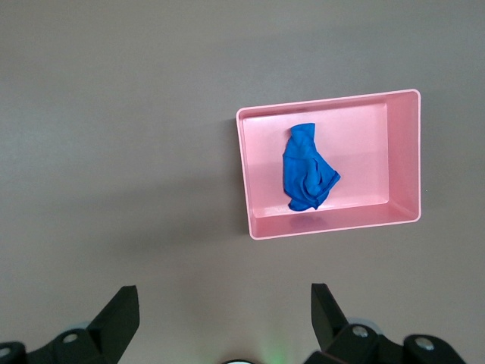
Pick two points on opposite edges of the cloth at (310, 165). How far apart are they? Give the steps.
Actual span ≈ 17.5 cm
Edge pixels: (307, 123), (313, 207)
Span in the image = √((313 - 307)² + (207 - 123)²) = 84 px
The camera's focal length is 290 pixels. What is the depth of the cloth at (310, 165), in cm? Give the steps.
Distance from the camera = focal length × actual span / span in the image = 290 × 17.5 / 84 = 60.4 cm
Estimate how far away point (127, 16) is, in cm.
56.3
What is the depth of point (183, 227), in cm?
64.8
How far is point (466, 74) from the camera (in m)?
0.587
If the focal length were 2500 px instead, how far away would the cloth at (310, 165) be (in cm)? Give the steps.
Distance from the camera = focal length × actual span / span in the image = 2500 × 17.5 / 84 = 520.8 cm
